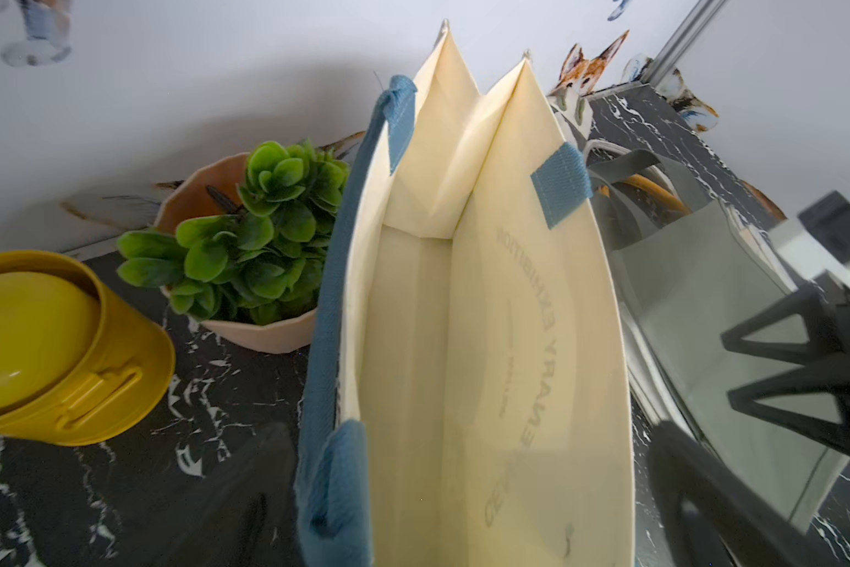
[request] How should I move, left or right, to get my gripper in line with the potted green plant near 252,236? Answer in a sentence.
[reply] The side of the gripper that the potted green plant near 252,236 is on is the left.
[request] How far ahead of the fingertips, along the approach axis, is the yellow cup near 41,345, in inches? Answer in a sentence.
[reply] Along the tool axis, the yellow cup near 41,345 sits beyond the tool tip by 3.5 in.
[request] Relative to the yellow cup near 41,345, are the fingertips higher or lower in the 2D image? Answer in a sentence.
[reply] In the 2D image, the fingertips appear lower than the yellow cup near 41,345.
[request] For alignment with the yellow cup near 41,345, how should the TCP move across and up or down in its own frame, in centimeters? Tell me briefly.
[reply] You'd move 23.2 cm left and 5.2 cm down.
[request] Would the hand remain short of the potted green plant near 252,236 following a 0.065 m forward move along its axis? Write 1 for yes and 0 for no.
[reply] 1
